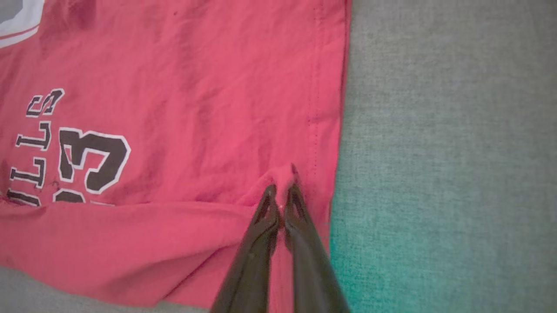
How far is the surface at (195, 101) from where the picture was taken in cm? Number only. 13.4
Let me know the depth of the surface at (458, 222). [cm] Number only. 10.0
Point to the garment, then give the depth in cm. (195, 87), 13.6 centimeters
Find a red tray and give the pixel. not in frame
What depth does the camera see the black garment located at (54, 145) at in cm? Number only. no black garment visible
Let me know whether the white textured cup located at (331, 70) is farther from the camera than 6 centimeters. can't see any white textured cup
